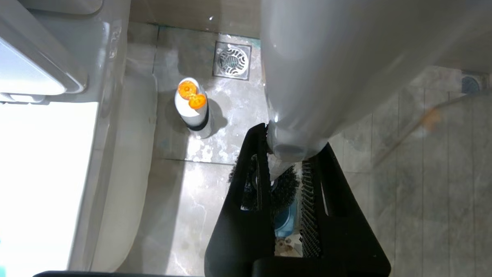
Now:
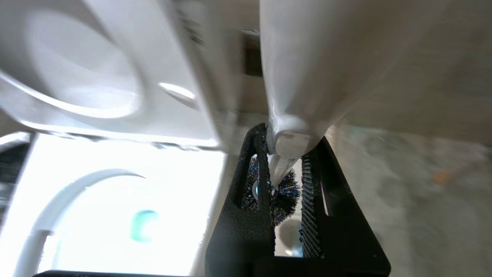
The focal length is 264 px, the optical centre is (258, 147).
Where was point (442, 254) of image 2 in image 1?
[408, 200]
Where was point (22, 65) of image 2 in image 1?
out of view
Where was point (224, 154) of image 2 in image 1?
[98, 105]
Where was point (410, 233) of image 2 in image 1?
[377, 179]
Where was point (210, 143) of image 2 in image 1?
[53, 87]
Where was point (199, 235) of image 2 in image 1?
[61, 258]
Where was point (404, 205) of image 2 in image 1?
[372, 147]
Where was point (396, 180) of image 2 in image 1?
[365, 118]
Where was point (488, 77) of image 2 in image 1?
out of view
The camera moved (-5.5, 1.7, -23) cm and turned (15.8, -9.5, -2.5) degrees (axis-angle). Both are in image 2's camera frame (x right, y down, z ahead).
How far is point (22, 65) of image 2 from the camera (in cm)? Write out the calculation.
In image 1: out of view, so can't triangulate
Depth by eye ≈ 40.1 cm
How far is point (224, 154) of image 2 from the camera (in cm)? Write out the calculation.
In image 1: (98, 105)
Lens distortion: small
With the camera's turn undone = (98, 105) rotated by (-15.8, 9.5, 2.5) degrees = (154, 173)
Disparity in x = 154 - 224 = -70 px
Pixels from centre = 154 - 258 = -104 px
Depth = (focal length * move right - pixels from centre * move ahead) / disparity = (264 * (-5.5) - (-104) * (-23)) / (-70) = (-1452 - 2392) / (-70) = -3844 / (-70) = 54.9 cm
